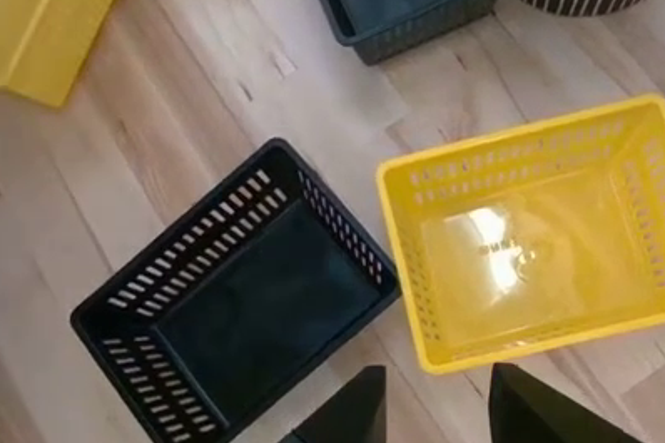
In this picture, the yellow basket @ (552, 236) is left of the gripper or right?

Right, I think.

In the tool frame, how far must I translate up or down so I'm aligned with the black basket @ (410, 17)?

It's 9.7 cm up.

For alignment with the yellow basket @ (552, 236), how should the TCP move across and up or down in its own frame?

Go 8.6 cm right and 2.5 cm down.

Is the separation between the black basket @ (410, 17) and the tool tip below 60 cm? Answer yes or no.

yes

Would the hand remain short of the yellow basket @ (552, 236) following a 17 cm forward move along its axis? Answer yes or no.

yes

